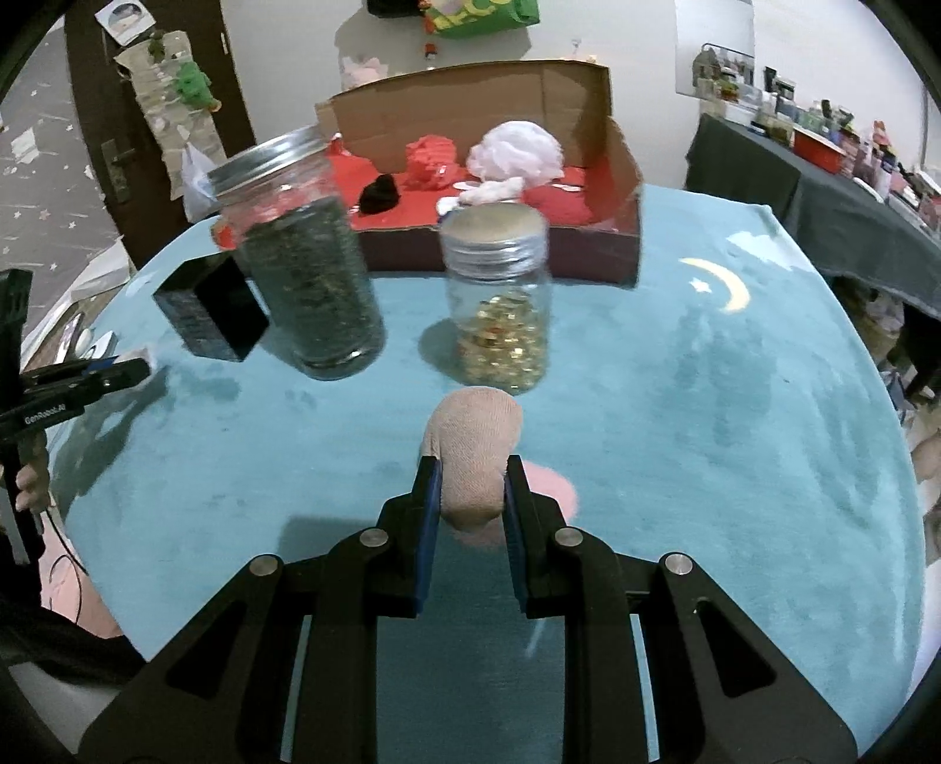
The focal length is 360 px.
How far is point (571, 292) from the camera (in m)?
0.215
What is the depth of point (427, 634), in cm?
10.1
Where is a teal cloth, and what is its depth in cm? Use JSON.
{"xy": [743, 441], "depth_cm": 12.9}
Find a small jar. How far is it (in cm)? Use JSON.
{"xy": [494, 248], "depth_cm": 11.7}
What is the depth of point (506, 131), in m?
0.304
